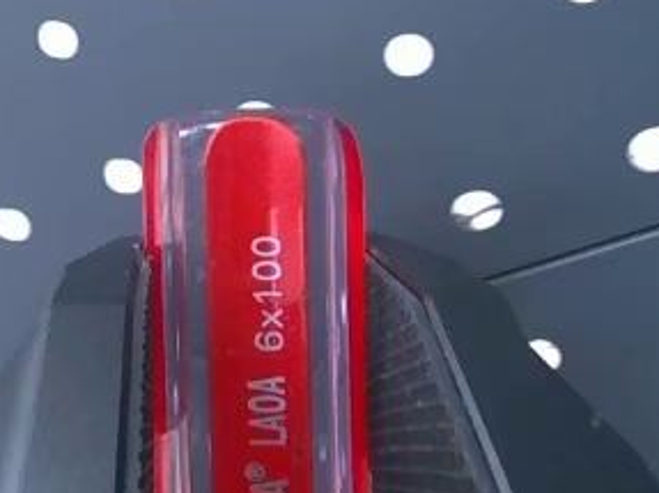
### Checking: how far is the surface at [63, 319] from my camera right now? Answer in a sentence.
That's 7.6 centimeters.

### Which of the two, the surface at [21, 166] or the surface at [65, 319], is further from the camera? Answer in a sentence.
The surface at [21, 166] is farther.

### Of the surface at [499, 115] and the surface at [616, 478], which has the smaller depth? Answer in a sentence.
The surface at [616, 478] is closest.

